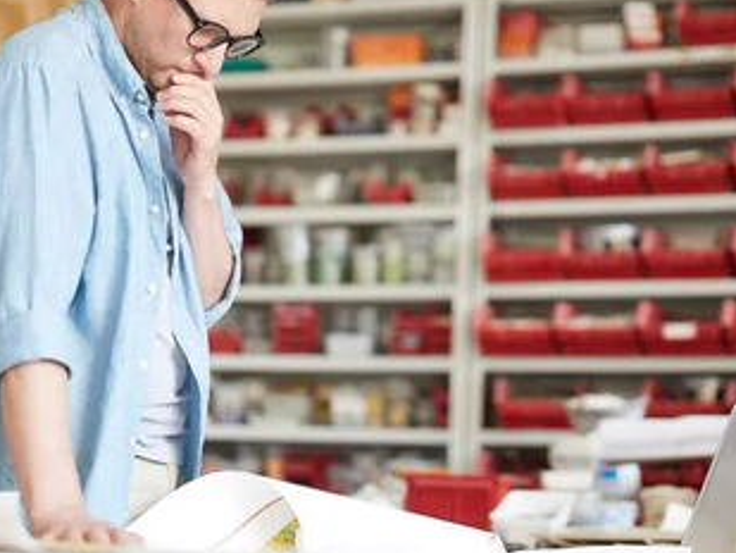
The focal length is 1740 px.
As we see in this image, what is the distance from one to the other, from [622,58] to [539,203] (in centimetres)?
53

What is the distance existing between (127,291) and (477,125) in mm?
4062

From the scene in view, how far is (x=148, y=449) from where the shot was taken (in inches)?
73.5

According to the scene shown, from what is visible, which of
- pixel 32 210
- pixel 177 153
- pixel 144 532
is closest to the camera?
pixel 144 532

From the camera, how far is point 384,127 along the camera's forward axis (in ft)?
19.5

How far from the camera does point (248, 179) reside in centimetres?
617

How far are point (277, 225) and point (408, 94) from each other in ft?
2.09

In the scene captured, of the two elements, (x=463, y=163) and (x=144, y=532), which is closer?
(x=144, y=532)

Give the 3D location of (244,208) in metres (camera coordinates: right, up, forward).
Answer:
(-0.43, 0.23, 5.99)

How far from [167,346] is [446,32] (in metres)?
4.32

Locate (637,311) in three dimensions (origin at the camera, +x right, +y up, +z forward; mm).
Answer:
(839, -108, 5397)

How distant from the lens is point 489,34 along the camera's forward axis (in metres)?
5.77

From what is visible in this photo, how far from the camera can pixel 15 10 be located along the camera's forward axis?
19.8 feet

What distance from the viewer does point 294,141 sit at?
593 cm

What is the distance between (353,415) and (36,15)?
1812 mm

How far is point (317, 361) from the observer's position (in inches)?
230

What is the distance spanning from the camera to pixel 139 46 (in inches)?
76.6

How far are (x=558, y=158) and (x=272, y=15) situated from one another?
1.12 meters

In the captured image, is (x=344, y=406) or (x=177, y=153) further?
(x=344, y=406)

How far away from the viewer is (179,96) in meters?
1.95

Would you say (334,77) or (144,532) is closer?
(144,532)

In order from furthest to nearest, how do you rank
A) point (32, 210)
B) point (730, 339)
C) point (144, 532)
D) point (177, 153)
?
point (730, 339), point (177, 153), point (32, 210), point (144, 532)

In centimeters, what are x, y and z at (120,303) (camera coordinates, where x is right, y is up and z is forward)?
(-25, -3, 178)
